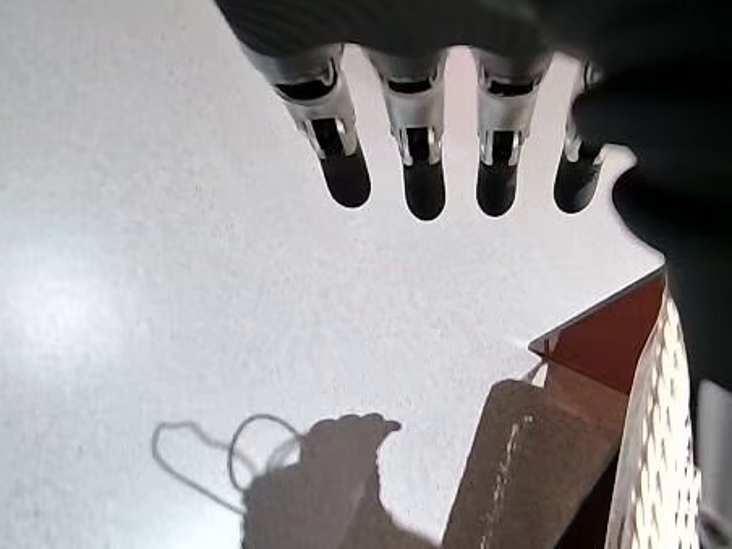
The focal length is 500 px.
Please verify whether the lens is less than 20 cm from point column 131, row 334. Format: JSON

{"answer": false}

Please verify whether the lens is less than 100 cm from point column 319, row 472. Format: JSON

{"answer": true}

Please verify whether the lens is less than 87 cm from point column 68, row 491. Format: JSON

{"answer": true}

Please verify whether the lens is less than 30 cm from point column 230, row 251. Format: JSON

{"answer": false}

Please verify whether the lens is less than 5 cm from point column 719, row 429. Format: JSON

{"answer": false}

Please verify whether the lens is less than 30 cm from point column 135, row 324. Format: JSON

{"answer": false}

